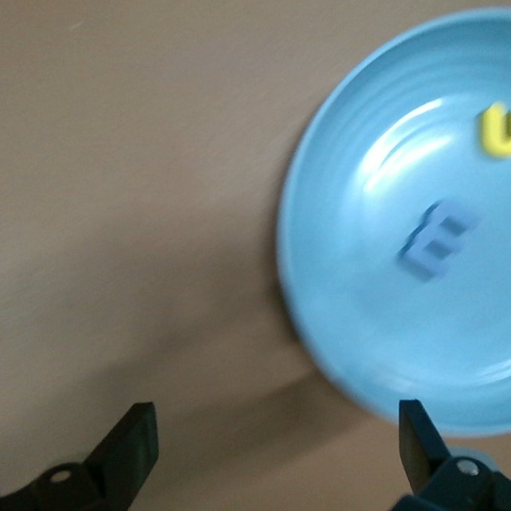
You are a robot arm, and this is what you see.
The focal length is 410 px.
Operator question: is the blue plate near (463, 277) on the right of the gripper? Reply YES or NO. YES
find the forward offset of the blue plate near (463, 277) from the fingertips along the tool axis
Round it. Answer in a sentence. Ignoring sideways offset, the blue plate near (463, 277) is ahead of the fingertips along the gripper's axis by 5cm.
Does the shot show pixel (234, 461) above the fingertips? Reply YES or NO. NO.
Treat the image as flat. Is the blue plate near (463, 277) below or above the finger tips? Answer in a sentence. In the image, the blue plate near (463, 277) is above the finger tips.
